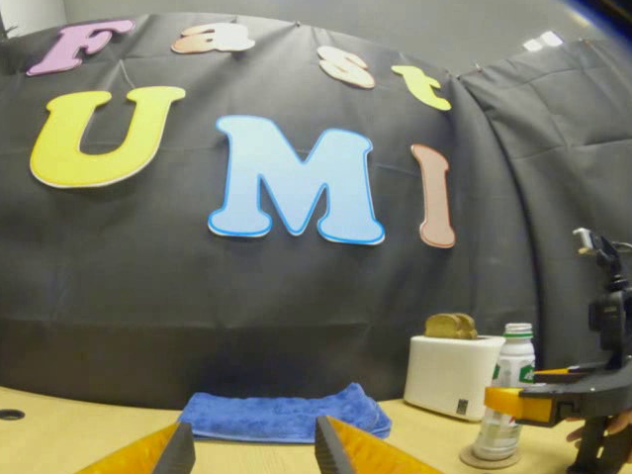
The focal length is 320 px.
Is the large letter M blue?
Yes, the large letter M is light blue with a darker blue edge.
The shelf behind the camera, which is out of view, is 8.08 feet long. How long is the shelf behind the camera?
The shelf behind the camera is 8.08 feet long.
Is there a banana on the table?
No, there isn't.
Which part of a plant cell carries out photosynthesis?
The chloroplast
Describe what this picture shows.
A light wooden table holds a blue towel, a white toaster with bread in it and a bottle that a gripper is reaching around, in front of a black backdrop with colorful letters spelling "Fast UMI".
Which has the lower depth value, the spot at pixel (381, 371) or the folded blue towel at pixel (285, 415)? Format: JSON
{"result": "folded blue towel at pixel (285, 415)"}
